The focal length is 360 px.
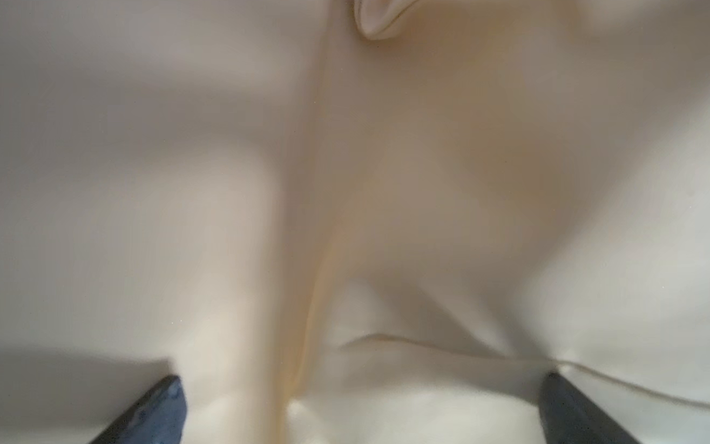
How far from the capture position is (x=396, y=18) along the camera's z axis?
0.105 m

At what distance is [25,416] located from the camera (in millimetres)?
79

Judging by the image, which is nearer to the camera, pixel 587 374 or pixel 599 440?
pixel 599 440

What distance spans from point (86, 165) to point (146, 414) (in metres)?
0.051

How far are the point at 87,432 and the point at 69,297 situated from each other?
0.099ft

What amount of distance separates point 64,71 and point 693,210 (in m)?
0.133

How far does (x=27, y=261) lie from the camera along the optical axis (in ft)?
0.237

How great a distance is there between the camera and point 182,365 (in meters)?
0.100

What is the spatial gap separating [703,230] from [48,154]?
0.456ft

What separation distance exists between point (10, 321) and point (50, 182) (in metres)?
0.026

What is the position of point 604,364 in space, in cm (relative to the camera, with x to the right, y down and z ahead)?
(7.0, 3.7, 10.4)

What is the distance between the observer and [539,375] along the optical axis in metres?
0.106

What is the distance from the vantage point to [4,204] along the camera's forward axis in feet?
0.222

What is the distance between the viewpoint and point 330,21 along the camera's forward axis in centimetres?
10.9

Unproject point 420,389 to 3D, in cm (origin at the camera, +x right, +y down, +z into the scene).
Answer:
(1.9, 4.5, 11.0)

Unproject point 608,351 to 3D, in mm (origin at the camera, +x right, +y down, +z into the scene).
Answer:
(70, 33, 102)

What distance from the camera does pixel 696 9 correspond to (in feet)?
0.227

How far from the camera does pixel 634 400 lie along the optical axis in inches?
4.17

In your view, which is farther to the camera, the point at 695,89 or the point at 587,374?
the point at 587,374

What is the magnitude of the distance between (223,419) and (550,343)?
0.307 feet
